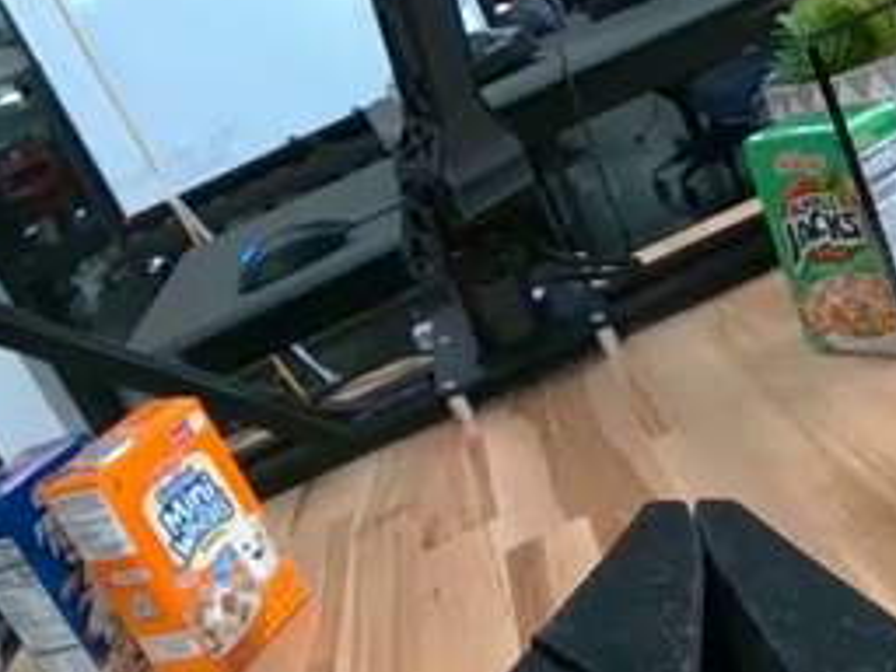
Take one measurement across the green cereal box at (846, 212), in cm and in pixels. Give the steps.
Physical size ≈ 12.3 cm
Endpoints: (820, 117), (884, 350)
Size in pixels = √((884 - 820)² + (350 - 117)²) = 242 px
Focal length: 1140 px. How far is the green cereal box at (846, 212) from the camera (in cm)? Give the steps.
Distance = focal length · physical size / size in pixels = 1140 · 12.3 / 242 = 57.9 cm
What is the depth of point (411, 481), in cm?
69.9
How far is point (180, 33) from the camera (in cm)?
278.3
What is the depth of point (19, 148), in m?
2.77
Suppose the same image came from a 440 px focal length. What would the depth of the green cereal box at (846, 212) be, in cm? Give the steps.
Distance = focal length · physical size / size in pixels = 440 · 12.3 / 242 = 22.4 cm
